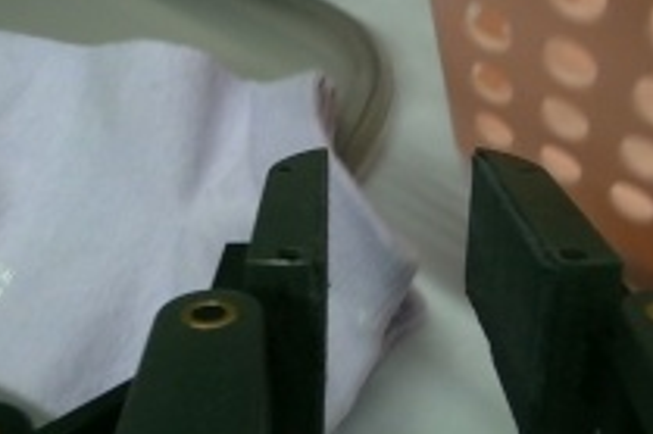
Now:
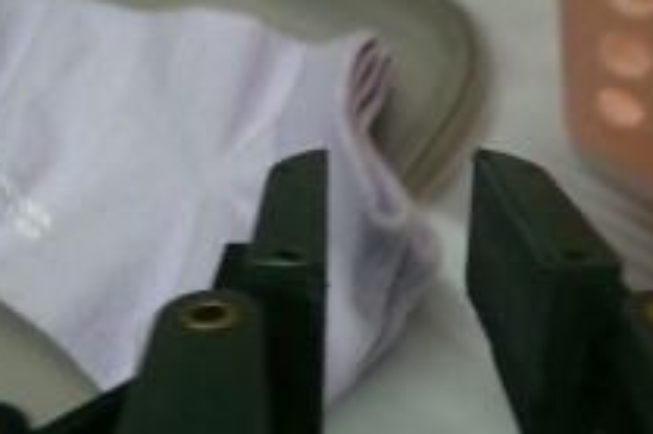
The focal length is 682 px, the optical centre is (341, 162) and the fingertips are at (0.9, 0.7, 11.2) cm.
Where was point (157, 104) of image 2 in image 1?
[110, 141]
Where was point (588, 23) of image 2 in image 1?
[461, 54]
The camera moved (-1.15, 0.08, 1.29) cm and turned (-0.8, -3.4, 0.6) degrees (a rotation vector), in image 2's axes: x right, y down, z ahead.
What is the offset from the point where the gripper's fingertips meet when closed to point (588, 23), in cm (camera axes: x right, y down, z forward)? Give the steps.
Match in image 1: (461, 54)
Lens distortion: small
With the camera's turn undone = (461, 54) rotated by (0.8, 3.4, -0.6) degrees = (502, 41)
Parallax in x = 502 − 588 = -86 px
Pixels from centre = 502 − 341 = 161 px
Depth = (focal length × move right − pixels from centre × move ahead) ÷ parallax = (682 × (-1.15) − 161 × 1.29) ÷ (-86) = (-784.3 − 207.69) ÷ (-86) = -991.99 ÷ (-86) = 11.5 cm
Right of the camera = (x − centre x) × depth ÷ focal length = (588 − 341) × 11.5 ÷ 682 = 4.2 cm
Down from the camera = (y − centre y) × depth ÷ focal length = (23 − 162) × 11.5 ÷ 682 = -2.3 cm
Offset = (right, down, depth) − fingertips = (4.2, -2.3, 11.5) − (0.9, 0.7, 11.2) = (3.3, -3.0, 0.3) cm
Between the fingers? no
